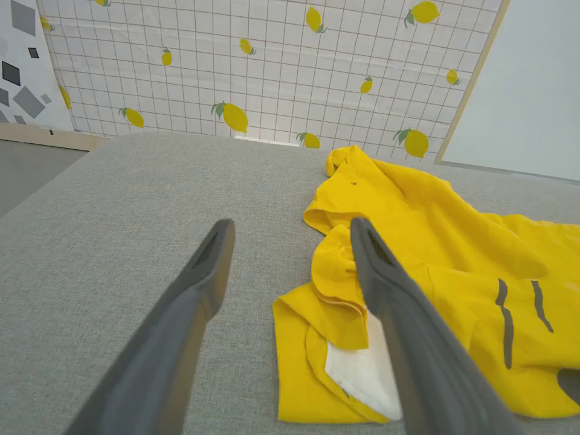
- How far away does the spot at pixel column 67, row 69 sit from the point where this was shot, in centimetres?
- approx. 87.5 centimetres
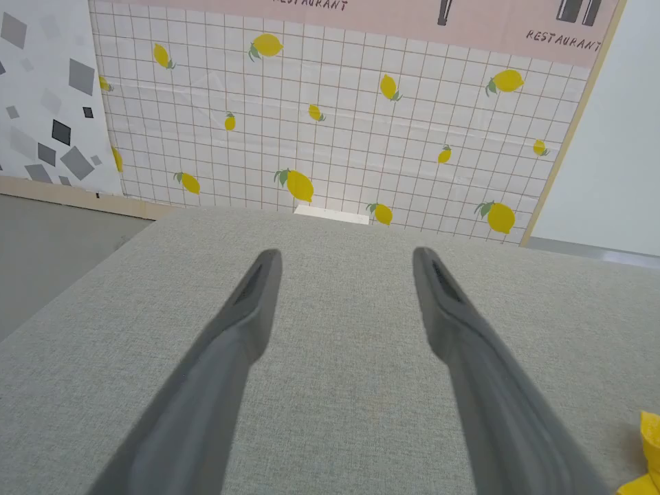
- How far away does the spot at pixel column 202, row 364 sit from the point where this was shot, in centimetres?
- approx. 6.9 centimetres
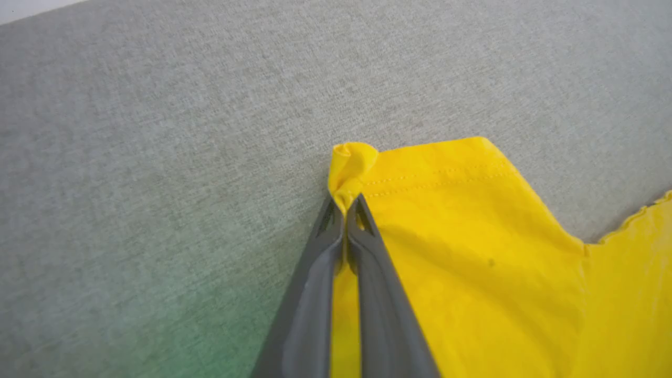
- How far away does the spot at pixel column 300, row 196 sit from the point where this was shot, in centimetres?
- approx. 9.6 centimetres
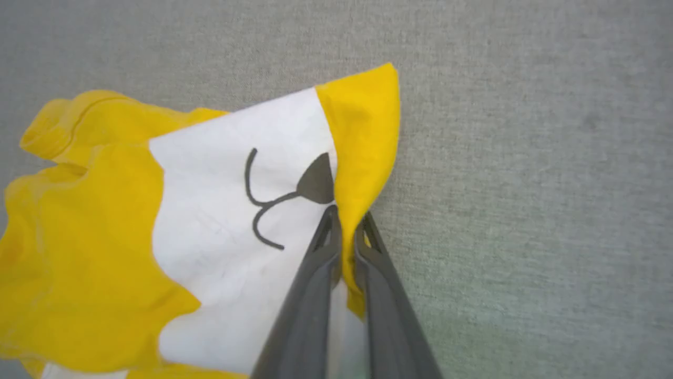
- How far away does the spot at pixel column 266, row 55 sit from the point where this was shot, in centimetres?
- approx. 13.3 centimetres
